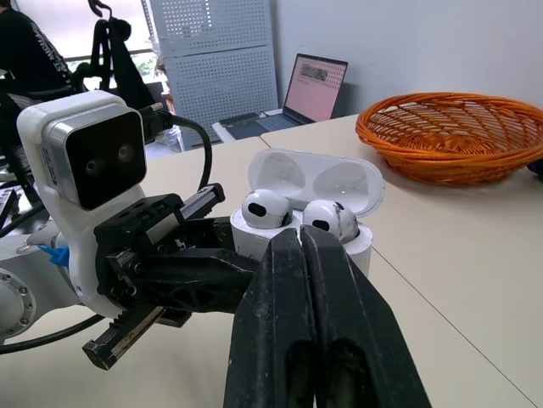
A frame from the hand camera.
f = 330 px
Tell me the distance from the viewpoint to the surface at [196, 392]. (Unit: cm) around 25.6 cm
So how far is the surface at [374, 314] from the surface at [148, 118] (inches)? around 6.5 in
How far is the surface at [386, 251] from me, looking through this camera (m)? around 0.391 m
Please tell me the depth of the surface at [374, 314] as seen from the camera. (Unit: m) around 0.064 m
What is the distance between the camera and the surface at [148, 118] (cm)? around 18.4 cm
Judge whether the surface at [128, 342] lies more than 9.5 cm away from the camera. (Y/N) Y
